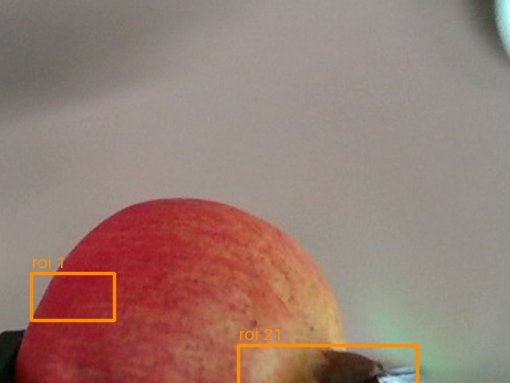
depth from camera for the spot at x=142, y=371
Maybe 11.9 cm.
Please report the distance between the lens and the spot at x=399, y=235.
It's roughly 51.3 cm from the lens.
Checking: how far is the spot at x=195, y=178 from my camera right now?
That's 42.8 cm.
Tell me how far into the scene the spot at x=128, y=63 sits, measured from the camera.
The camera is 35.0 cm from the spot at x=128, y=63.
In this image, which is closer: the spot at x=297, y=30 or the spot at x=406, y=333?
The spot at x=297, y=30 is the nearer one.
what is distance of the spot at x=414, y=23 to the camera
I'd say 36.3 cm.
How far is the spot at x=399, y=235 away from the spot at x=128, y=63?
My estimate is 27.9 cm.
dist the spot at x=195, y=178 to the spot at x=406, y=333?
Best guess: 32.4 cm.
